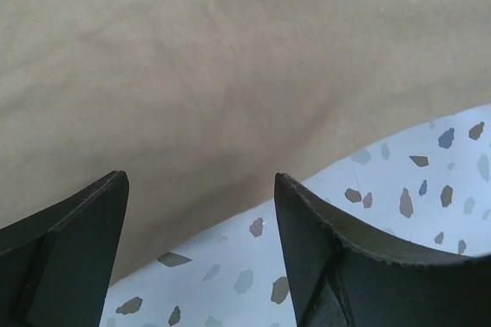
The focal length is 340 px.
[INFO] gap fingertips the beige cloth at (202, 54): 7 centimetres.
